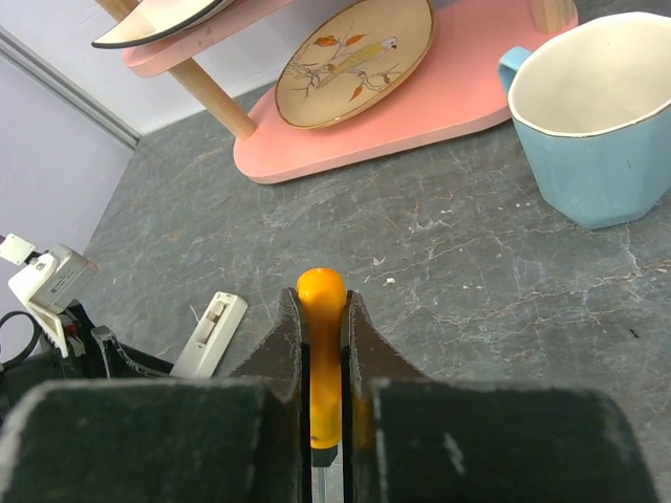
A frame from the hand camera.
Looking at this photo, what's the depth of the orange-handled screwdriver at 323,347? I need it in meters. 0.13 meters
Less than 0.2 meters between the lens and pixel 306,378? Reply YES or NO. YES
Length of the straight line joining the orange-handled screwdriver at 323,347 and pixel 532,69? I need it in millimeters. 205 millimeters
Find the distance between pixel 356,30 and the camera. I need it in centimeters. 49 centimeters
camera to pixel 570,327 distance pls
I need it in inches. 10 inches
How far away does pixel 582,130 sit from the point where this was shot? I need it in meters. 0.26 meters
